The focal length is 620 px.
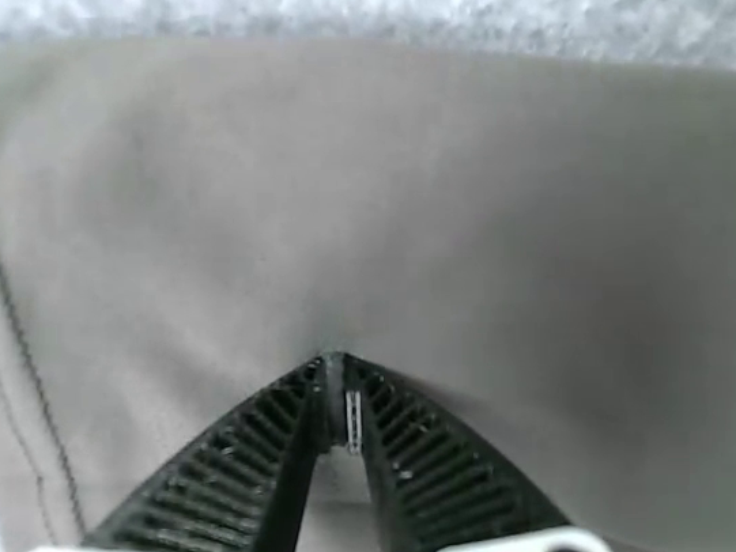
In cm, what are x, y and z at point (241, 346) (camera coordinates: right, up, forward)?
(-2.9, -1.6, 14.2)

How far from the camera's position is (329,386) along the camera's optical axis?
0.455 ft

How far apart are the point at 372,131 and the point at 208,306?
5.3cm

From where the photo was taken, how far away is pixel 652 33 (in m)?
0.113

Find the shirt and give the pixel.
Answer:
[494,225]

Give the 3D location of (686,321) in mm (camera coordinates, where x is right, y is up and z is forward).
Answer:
(71, -10, 138)

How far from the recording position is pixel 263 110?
12.6 centimetres

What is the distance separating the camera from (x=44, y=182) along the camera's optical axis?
0.129m

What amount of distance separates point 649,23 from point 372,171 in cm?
5.8

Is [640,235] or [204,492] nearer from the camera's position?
[204,492]

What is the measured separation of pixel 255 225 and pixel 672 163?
3.47 inches

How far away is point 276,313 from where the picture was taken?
0.140m

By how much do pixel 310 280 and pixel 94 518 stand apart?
0.275ft

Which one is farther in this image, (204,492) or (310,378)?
(310,378)

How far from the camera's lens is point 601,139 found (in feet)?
0.414

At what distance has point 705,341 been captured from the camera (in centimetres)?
13.9

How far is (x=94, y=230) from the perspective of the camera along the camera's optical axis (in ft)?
0.439

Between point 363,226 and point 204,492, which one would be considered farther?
point 363,226
